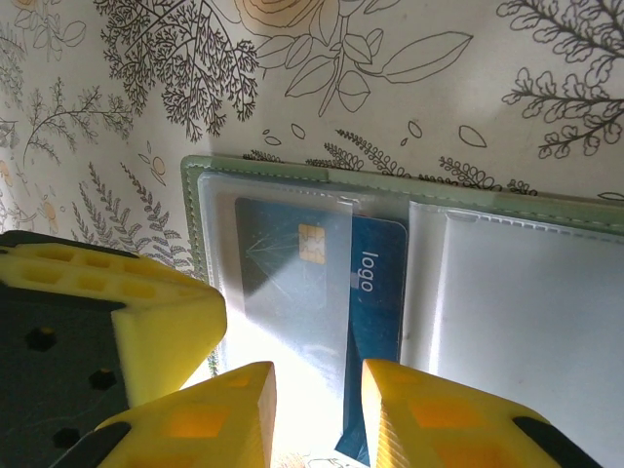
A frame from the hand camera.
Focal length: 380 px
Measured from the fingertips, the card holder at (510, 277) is 2.0 in away.
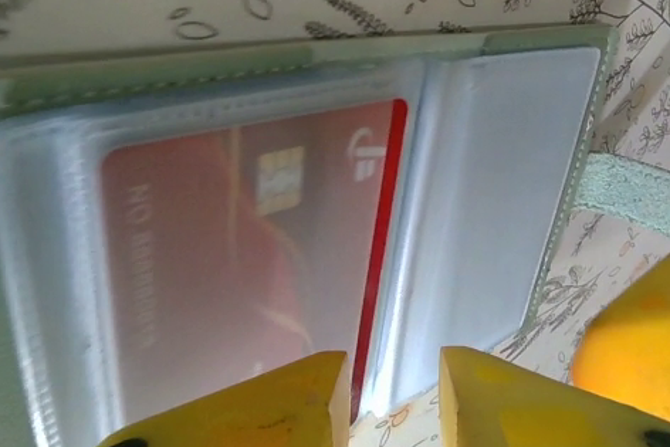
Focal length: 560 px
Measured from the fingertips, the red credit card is 1.4 in away.
